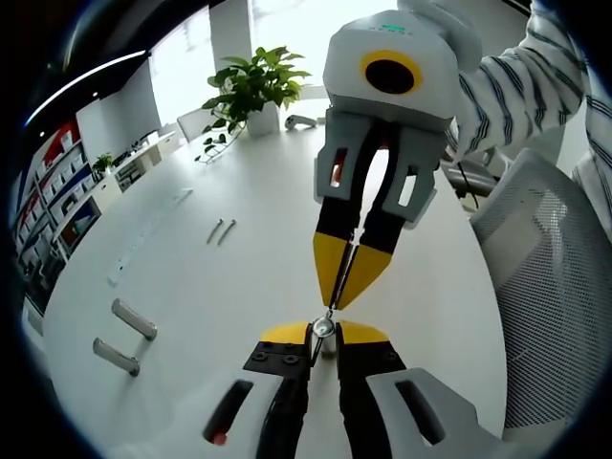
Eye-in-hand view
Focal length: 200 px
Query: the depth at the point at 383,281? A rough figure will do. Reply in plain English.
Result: The camera's distance to the point at 383,281 comes out to 0.20m.
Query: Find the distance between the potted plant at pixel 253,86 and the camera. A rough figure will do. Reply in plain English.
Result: In this image, the depth of the potted plant at pixel 253,86 is roughly 0.53m.
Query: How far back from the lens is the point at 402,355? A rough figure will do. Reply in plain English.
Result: The point at 402,355 appears at a camera distance of 0.14m.
